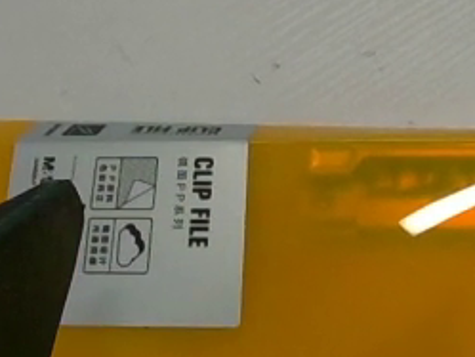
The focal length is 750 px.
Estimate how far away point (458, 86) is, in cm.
23.6
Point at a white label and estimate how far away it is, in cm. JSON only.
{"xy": [165, 188], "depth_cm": 21.3}
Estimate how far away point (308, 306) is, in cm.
20.2
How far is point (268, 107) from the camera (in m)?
0.238
